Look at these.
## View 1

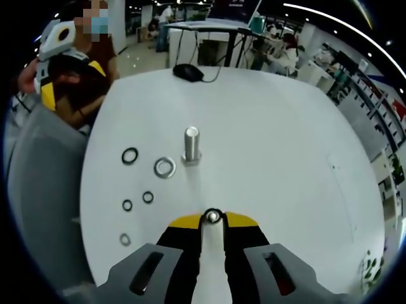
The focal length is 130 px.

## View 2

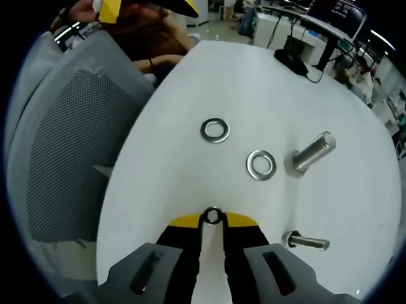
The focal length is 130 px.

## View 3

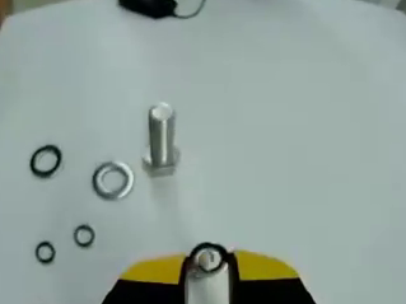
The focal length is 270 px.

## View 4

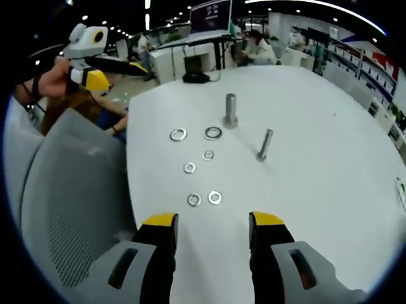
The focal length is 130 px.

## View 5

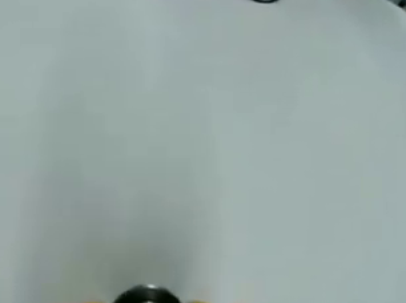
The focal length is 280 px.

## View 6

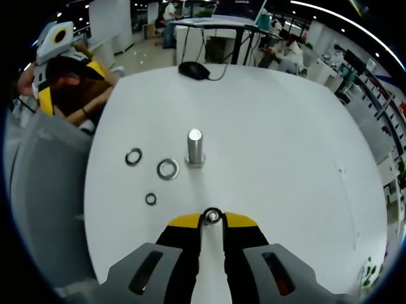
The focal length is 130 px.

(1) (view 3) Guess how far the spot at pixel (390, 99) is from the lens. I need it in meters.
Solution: 0.35 meters.
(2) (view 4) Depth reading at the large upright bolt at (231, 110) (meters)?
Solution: 0.24 meters.
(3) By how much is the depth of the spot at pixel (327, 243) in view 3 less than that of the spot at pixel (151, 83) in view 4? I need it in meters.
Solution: 2.57 meters.
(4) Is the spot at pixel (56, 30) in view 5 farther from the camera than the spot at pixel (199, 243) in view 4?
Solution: Yes.
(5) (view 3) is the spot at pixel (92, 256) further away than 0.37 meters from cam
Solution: No.
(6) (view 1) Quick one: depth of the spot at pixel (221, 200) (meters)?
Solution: 0.19 meters.
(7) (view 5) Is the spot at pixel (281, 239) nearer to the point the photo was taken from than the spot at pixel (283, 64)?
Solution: Yes.
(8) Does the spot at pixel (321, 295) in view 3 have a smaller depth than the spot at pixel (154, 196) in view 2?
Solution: No.
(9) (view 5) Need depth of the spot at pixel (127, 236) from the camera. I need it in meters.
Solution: 0.14 meters.
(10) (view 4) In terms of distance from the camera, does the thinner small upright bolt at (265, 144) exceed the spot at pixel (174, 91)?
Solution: No.
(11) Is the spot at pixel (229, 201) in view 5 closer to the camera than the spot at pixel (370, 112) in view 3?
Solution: Yes.
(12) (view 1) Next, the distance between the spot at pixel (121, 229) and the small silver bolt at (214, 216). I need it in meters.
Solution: 0.14 meters.
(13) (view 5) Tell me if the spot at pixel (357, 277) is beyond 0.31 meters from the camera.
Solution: No.
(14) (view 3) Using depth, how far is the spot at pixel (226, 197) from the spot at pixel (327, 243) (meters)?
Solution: 0.10 meters.
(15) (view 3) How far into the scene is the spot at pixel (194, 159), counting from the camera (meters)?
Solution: 0.25 meters.
